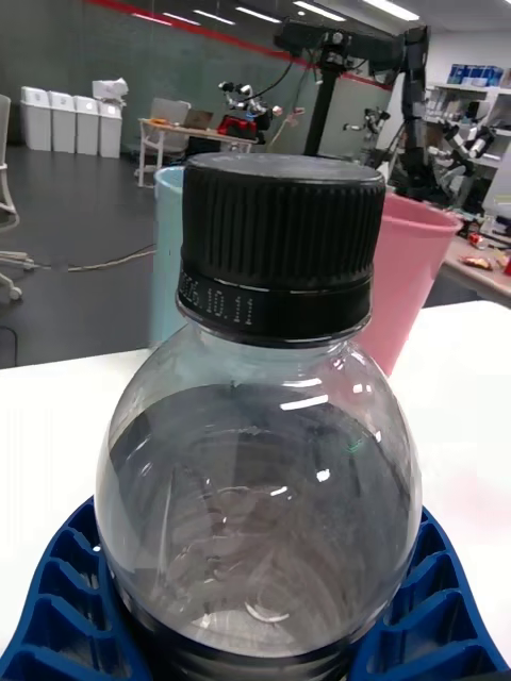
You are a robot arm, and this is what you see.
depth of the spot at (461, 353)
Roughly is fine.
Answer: approximately 2 feet
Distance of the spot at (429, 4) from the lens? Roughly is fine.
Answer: approximately 19 feet
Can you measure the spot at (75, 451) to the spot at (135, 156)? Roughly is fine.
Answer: approximately 22 feet
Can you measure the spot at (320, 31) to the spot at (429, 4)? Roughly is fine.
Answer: approximately 23 feet
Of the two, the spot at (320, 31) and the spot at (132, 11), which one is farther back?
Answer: the spot at (132, 11)
